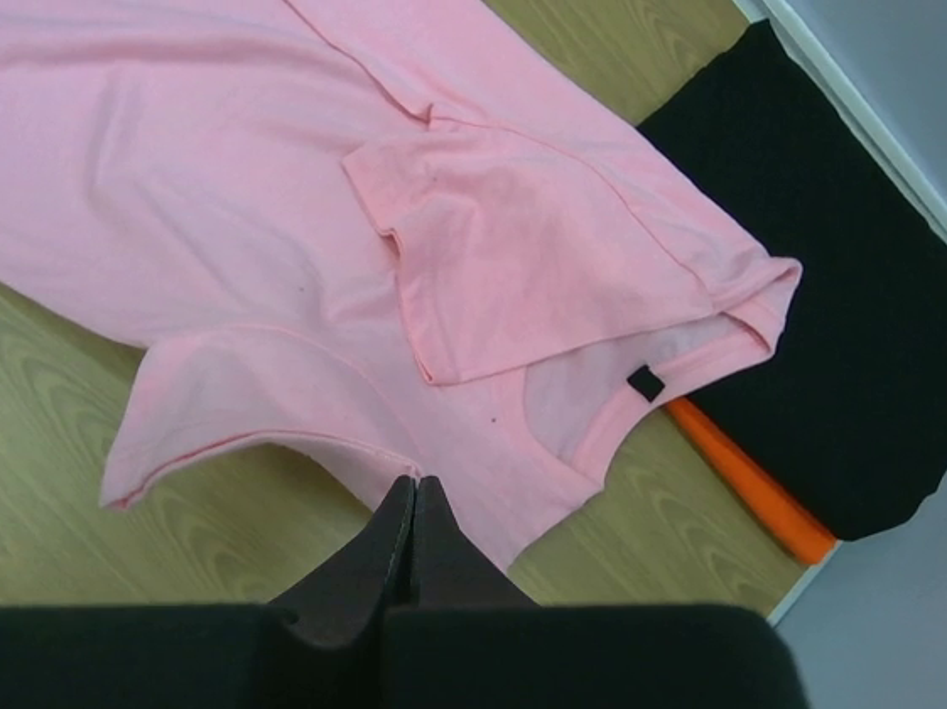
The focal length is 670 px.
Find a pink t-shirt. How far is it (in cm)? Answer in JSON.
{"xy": [389, 254], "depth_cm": 40.0}
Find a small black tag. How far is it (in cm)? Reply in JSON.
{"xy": [643, 380], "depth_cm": 40.0}
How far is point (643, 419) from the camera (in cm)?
42.9
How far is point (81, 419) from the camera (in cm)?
36.0
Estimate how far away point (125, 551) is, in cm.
35.8
